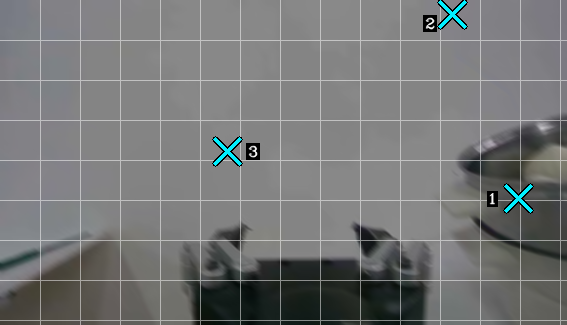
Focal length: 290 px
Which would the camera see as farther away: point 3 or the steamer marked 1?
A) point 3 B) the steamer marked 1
A
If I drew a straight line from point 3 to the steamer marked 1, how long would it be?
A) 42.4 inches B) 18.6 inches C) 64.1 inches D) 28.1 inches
B
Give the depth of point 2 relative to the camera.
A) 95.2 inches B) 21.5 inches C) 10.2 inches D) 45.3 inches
B
